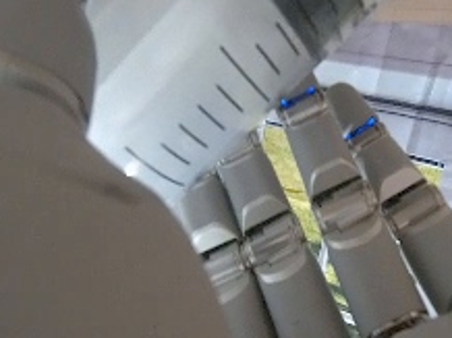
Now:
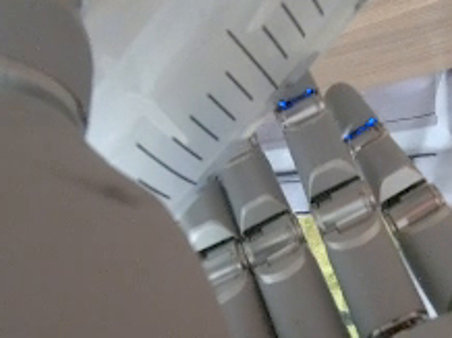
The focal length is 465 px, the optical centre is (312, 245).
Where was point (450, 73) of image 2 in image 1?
out of view
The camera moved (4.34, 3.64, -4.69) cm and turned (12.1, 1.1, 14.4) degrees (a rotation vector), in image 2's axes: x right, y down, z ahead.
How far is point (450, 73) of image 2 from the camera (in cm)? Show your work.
Same point in image 1: out of view, so can't triangulate
Depth by eye ≈ 51.1 cm
